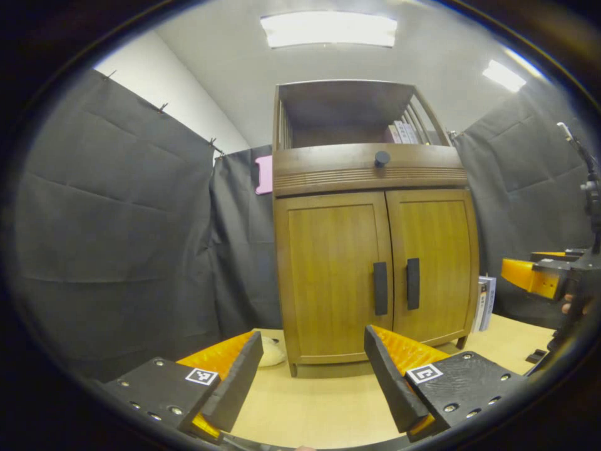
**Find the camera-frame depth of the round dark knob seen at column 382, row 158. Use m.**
0.350 metres

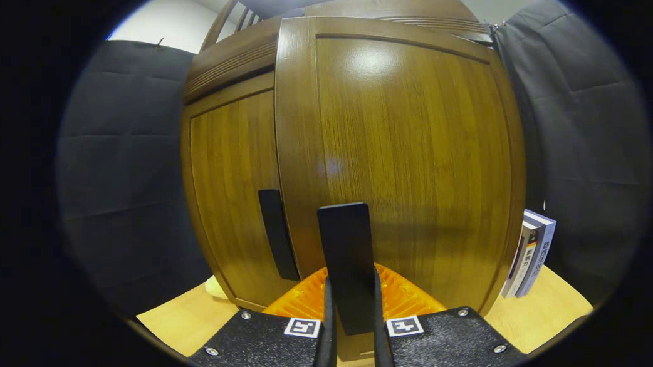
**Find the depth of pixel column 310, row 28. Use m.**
0.142 metres

